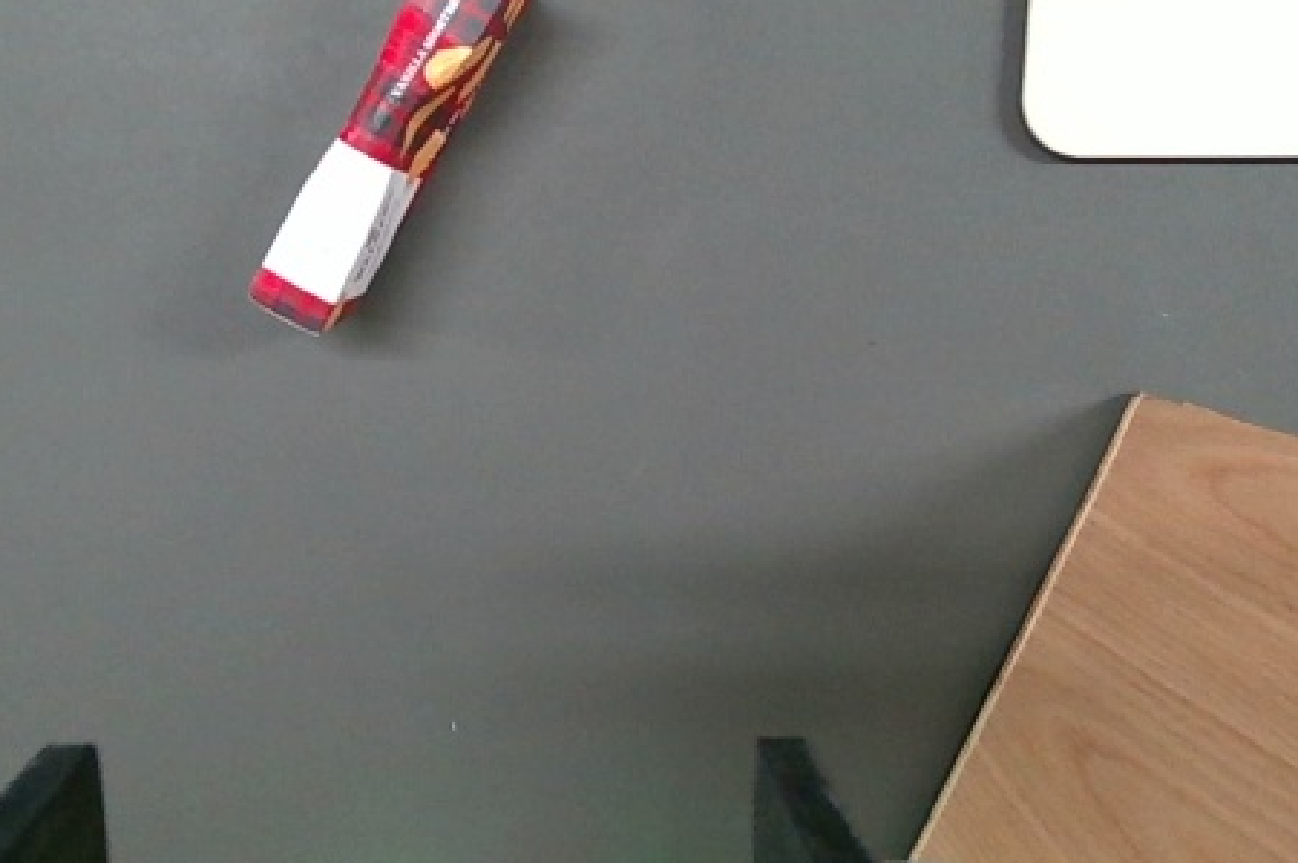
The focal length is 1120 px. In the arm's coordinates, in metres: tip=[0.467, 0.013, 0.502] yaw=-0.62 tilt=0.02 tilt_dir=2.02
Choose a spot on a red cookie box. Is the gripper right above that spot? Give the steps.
Red cookie box: at (395, 122)
Going straight down, the gripper lands at: (495, 350)
Gap right in the picture ≈ -0.043 m
Gap up in the picture ≈ 0.123 m
Picture right, in the arm's axes = (cos(yaw), sin(yaw)) = (cos(-0.62), sin(-0.62)) = (0.814, -0.581)
Picture up, in the arm's axes = (-sin(yaw), cos(yaw)) = (0.581, 0.814)
Move = gap right · picture right + gap up · picture up = -0.043 · (0.814, -0.581) + 0.123 · (0.581, 0.814) = (0.036, 0.125) m
Goal = tip + move = (0.467, 0.013) + (0.036, 0.125) = (0.503, 0.138) m
Distance to move = √(0.036² + 0.125²) = 0.130 m
Lined up (within 0.02 m)? 0.130 ≥ 0.02, so no
